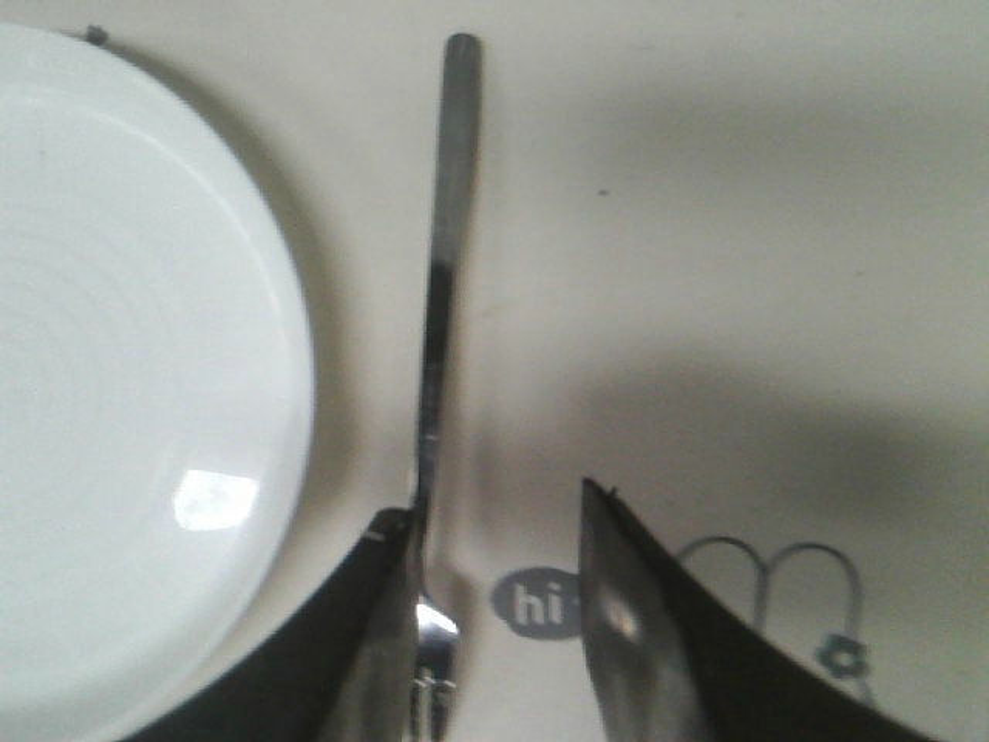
Please state the horizontal and vertical adjustment that aligns the gripper's axis with the plate near (156, 356). I need it in metres. Leave out the unit. Use signs: + is right and down. [-0.09, 0.00]
